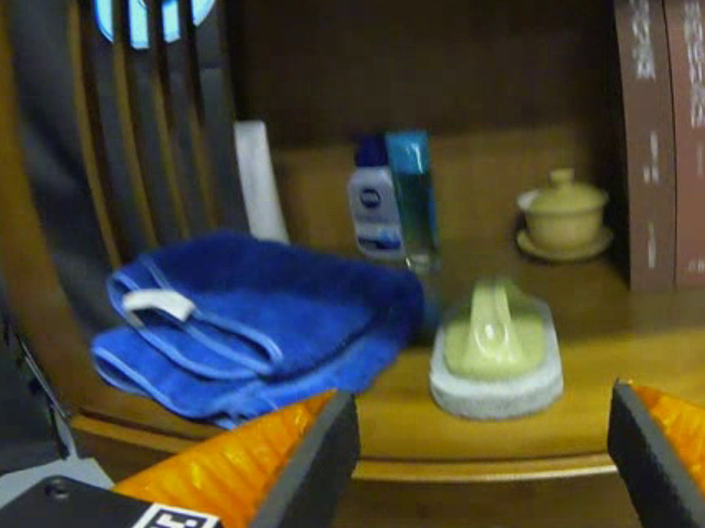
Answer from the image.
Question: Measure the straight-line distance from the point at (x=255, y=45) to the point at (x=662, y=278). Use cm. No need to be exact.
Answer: 49

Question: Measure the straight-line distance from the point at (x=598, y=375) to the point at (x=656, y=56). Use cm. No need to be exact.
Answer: 25

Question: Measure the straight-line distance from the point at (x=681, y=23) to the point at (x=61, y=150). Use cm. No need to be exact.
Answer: 114

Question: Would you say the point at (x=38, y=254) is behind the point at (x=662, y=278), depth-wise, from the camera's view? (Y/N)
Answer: N.

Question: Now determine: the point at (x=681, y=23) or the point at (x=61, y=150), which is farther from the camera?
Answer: point at (x=61, y=150)

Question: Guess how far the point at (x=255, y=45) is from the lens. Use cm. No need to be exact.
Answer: 54

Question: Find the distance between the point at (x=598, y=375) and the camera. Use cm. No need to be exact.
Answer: 29

